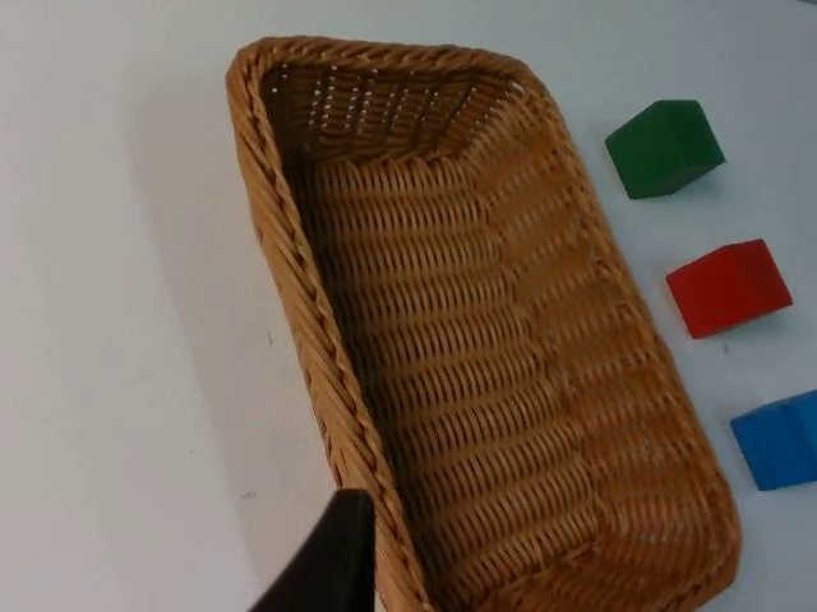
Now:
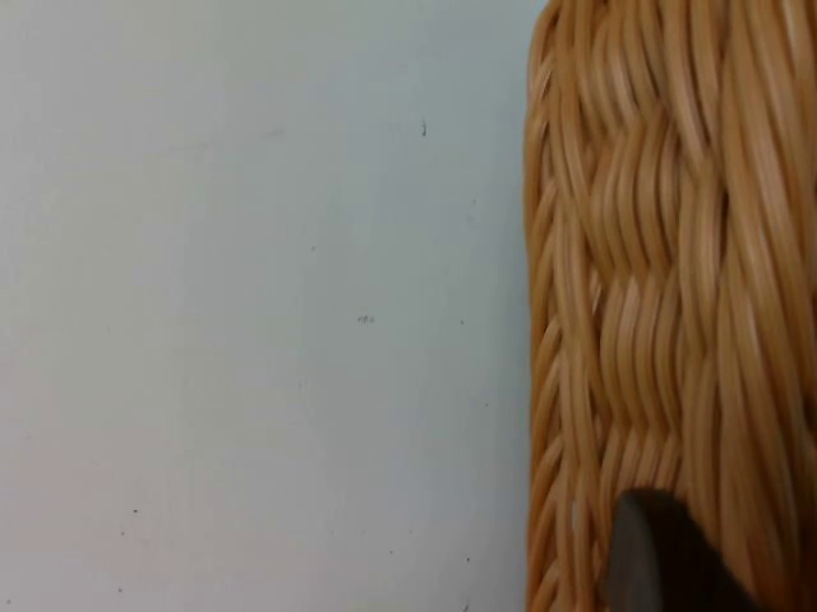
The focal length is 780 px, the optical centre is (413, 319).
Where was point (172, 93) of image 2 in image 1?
[74, 365]
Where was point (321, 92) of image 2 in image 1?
[190, 334]
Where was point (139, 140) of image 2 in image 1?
[53, 404]
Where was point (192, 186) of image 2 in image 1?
[97, 427]
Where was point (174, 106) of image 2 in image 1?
[76, 373]
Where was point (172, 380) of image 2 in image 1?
[101, 577]
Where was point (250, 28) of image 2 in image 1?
[127, 304]
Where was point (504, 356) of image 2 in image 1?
hidden
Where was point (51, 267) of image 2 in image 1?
out of view
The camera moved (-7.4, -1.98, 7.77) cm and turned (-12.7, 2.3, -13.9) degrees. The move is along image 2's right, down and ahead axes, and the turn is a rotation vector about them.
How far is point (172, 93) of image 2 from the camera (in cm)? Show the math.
Match in image 1: (74, 365)
Lens distortion: small
Without the rotation = (74, 365) rotated by (12.7, -2.3, 13.9) degrees = (48, 101)
Parallax in x = 48 - 172 = -124 px
Pixels from centre = 48 - 413 = -365 px
Depth = (focal length * move right - pixels from centre * move ahead) / parallax = (780 * (-7.4) - (-365) * 7.77) / (-124) = (-5772 - (-2836.05)) / (-124) = -2935.95 / (-124) = 23.7 cm
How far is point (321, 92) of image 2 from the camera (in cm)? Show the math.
Match in image 1: (190, 334)
Lens distortion: small
Without the rotation = (190, 334) rotated by (12.7, -2.3, 13.9) degrees = (174, 99)
Parallax in x = 174 - 321 = -147 px
Pixels from centre = 174 - 413 = -239 px
Depth = (focal length * move right - pixels from centre * move ahead) / parallax = (780 * (-7.4) - (-239) * 7.77) / (-147) = (-5772 - (-1857.03)) / (-147) = -3914.97 / (-147) = 26.6 cm
